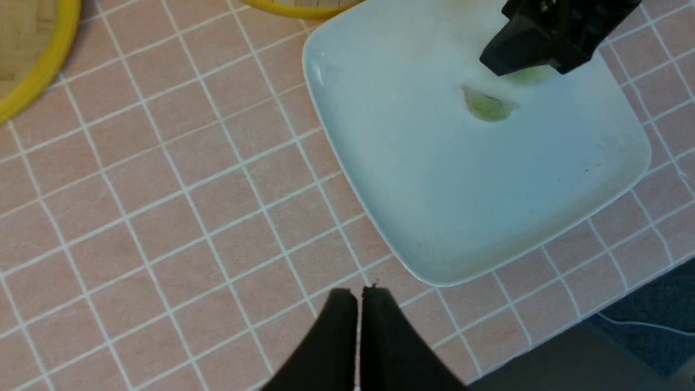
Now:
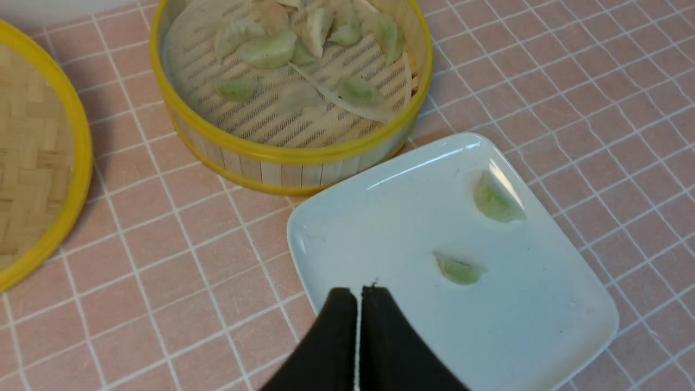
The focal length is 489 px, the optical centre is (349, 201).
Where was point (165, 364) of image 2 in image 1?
[182, 195]
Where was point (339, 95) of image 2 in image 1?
out of view
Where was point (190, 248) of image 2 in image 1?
[198, 77]
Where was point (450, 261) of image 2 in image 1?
[479, 96]
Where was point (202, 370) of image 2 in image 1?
[220, 202]
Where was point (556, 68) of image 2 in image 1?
out of view
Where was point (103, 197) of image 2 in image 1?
[98, 17]
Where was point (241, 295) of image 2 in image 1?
[255, 129]
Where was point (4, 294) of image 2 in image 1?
[9, 122]
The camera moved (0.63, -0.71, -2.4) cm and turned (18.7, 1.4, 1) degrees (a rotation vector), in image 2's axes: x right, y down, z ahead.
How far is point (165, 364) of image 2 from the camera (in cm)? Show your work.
In image 1: (182, 195)
Lens distortion: small
Without the rotation = (182, 195) rotated by (-18.7, -1.4, -1) degrees = (161, 364)
Disparity in x = 161 - 165 = -4 px, too small to triangulate
Depth by eye ~ 38.5 cm
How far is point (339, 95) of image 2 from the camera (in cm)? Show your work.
In image 1: out of view, so can't triangulate
Depth by eye ~ 48.2 cm
